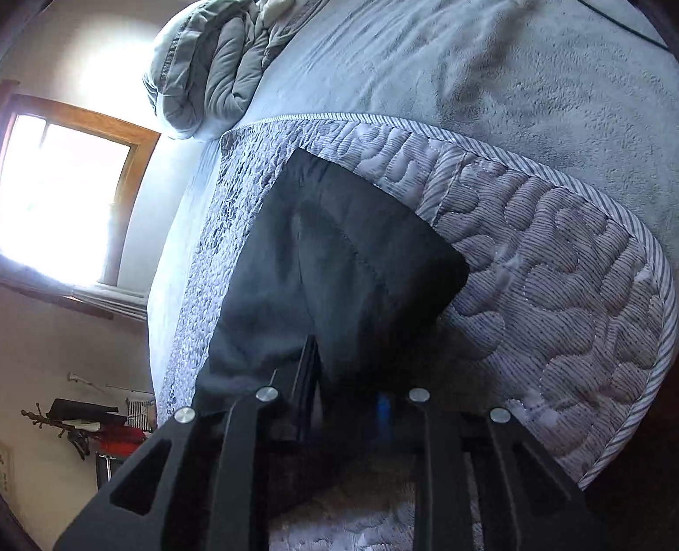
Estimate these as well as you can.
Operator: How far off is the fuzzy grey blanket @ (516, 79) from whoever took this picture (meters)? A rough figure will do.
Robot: Somewhere near 0.11 meters.
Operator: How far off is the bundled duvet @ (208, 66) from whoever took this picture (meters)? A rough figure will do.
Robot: Somewhere near 0.61 meters.
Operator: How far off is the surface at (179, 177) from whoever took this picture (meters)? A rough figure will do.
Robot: Somewhere near 1.66 meters.
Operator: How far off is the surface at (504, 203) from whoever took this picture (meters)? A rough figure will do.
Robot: Somewhere near 0.11 meters.
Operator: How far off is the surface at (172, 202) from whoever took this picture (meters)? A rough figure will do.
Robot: Somewhere near 1.72 meters.
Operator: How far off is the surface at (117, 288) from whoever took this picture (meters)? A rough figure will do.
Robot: Somewhere near 1.74 meters.
